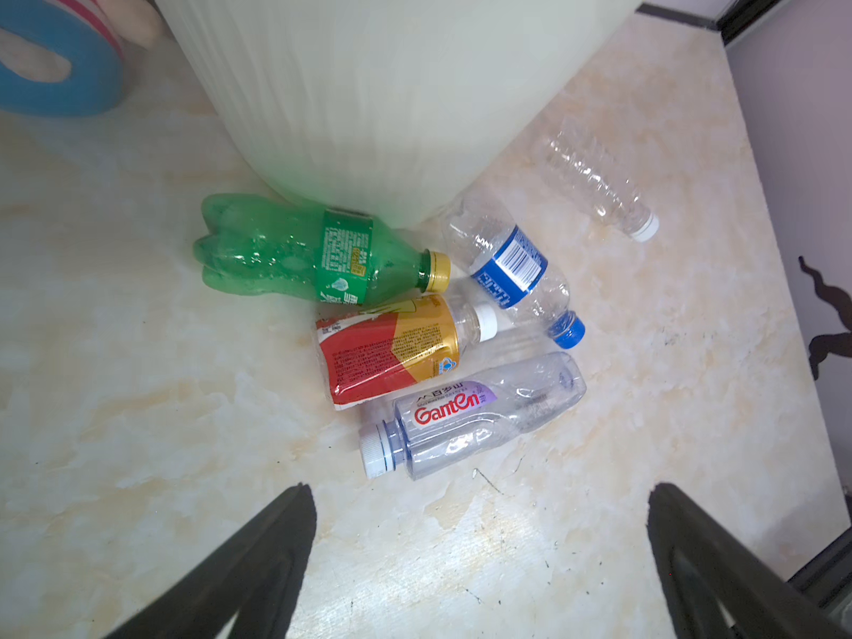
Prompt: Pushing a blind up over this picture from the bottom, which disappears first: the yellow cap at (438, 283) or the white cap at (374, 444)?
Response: the white cap

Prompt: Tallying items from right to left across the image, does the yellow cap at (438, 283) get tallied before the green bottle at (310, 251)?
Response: yes

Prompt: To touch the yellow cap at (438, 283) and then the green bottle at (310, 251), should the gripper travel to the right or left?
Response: left

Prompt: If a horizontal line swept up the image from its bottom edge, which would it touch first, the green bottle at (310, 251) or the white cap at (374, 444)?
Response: the white cap

